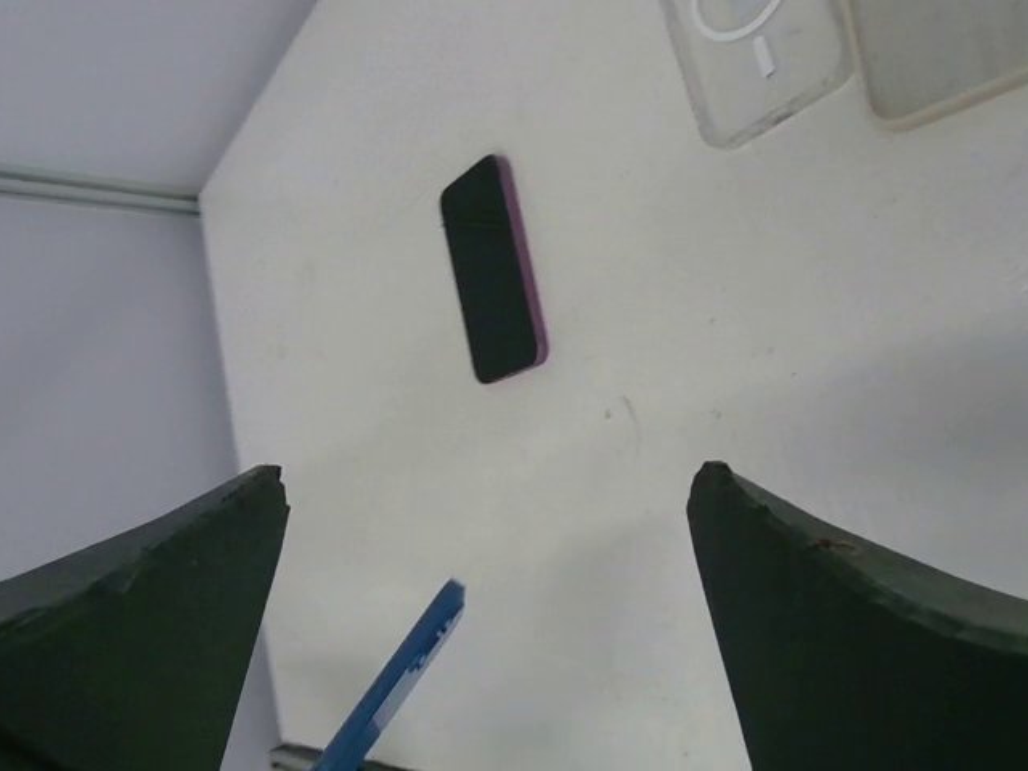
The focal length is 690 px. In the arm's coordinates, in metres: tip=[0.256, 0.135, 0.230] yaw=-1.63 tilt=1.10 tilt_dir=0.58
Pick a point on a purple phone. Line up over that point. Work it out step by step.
Purple phone: pixel (482, 224)
Where the gripper would land: (888, 406)
Gap right in the image ≈ -0.258 m
Gap up in the image ≈ 0.107 m
Image right, in the arm's axes = (cos(yaw), sin(yaw)) = (cos(-1.63), sin(-1.63)) = (-0.059, -0.998)
Image up, in the arm's axes = (-sin(yaw), cos(yaw)) = (0.998, -0.059)
Move = gap right · image right + gap up · image up = -0.258 · (-0.059, -0.998) + 0.107 · (0.998, -0.059) = (0.122, 0.251) m
Goal = tip + move = (0.256, 0.135) + (0.122, 0.251) = (0.378, 0.386) m
Distance to move = √(0.122² + 0.251²) = 0.279 m
Already lined up (within 0.02 m)? 0.279 ≥ 0.02, so no
